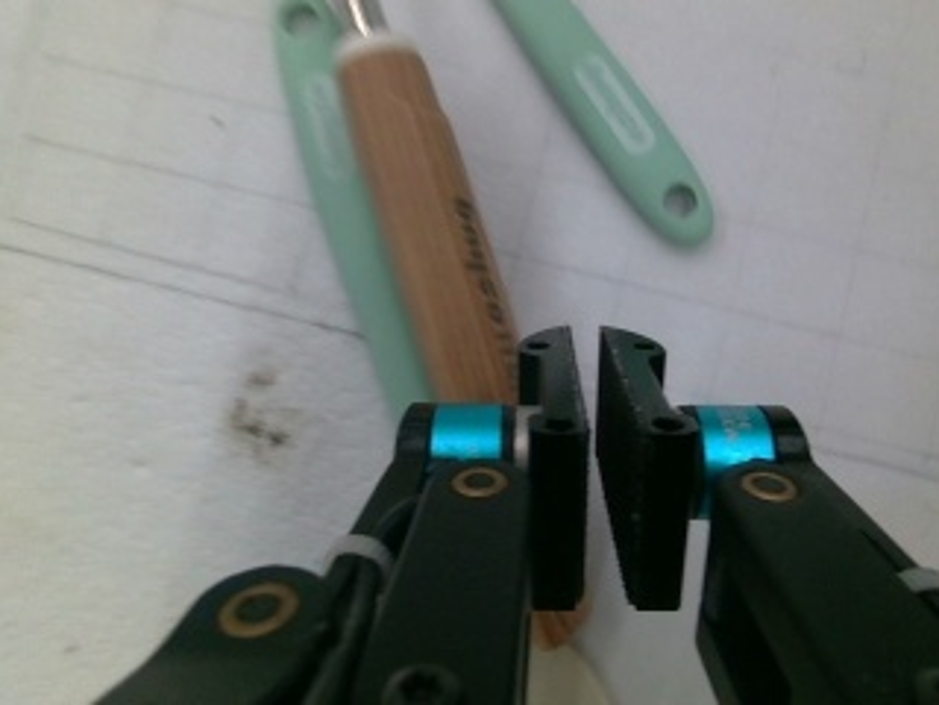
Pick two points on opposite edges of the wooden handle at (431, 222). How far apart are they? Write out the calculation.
True span ≈ 1.9 cm
Opposite edges: (384, 238), (476, 208)
Apparent span = √((476 - 384)² + (238 - 208)²) = 97 px
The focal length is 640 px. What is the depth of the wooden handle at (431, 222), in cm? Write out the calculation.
Depth = focal length · true span / apparent span = 640 · 1.9 / 97 = 12.5 cm
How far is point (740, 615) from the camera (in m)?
0.066
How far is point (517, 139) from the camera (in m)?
0.143
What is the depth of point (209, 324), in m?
0.144
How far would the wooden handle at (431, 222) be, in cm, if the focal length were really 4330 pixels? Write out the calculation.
Depth = focal length · true span / apparent span = 4330 · 1.9 / 97 = 84.8 cm
